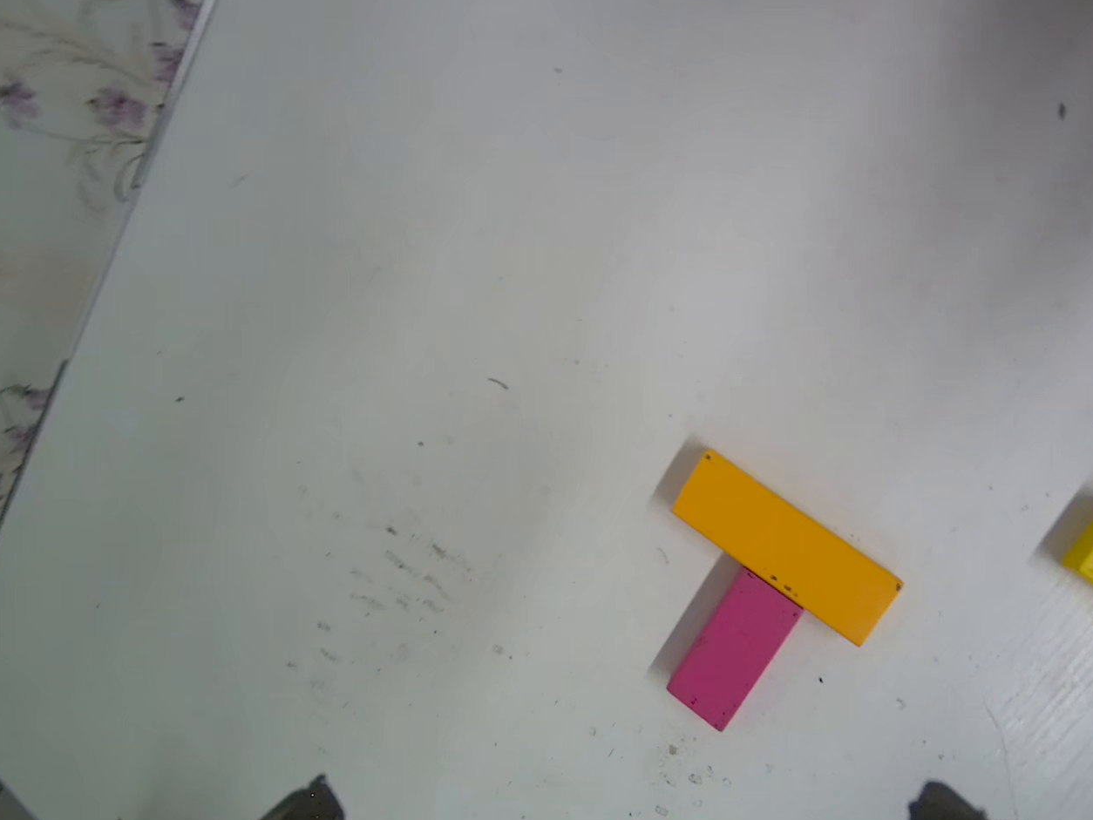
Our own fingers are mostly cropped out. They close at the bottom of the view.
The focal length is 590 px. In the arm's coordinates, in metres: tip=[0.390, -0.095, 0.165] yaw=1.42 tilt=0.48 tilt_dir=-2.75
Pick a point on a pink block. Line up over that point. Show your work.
Pink block: pixel (756, 615)
Spot straight below the gripper: (721, 581)
Gap right in the picture ≈ 0.015 m
Gap up in the picture ≈ -0.009 m
Picture right, in the arm's axes = (cos(yaw), sin(yaw)) = (cos(1.42), sin(1.42)) = (0.150, 0.989)
Picture up, in the arm's axes = (-sin(yaw), cos(yaw)) = (-0.989, 0.150)
Move = gap right × picture right + gap up × picture up = 0.015 × (0.150, 0.989) + (-0.009) × (-0.989, 0.150) = (0.011, 0.013) m
Target = tip + move = (0.390, -0.095) + (0.011, 0.013) = (0.401, -0.082) m
Length of the move = √(0.011² + 0.013²) = 0.017 m
Lined up to begin with (within 0.02 m)? 0.017 < 0.02, so yes
